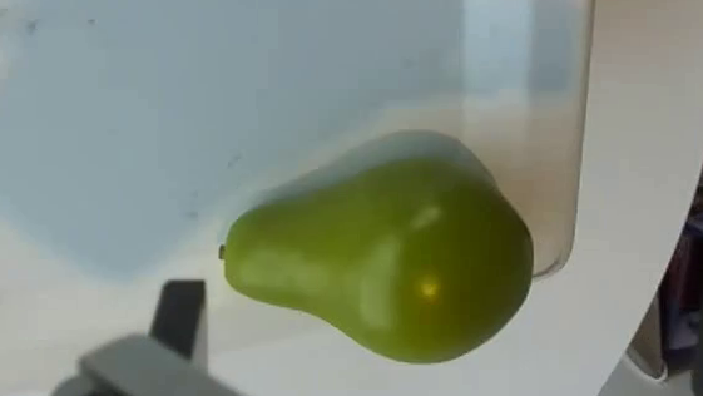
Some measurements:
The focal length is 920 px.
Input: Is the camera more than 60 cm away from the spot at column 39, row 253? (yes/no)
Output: No
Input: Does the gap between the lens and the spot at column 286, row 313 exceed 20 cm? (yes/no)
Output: Yes
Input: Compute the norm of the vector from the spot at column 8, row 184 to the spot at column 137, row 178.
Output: 4.1 cm
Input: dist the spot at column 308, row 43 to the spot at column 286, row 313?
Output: 10.5 cm
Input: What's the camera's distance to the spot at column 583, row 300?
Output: 57.4 cm
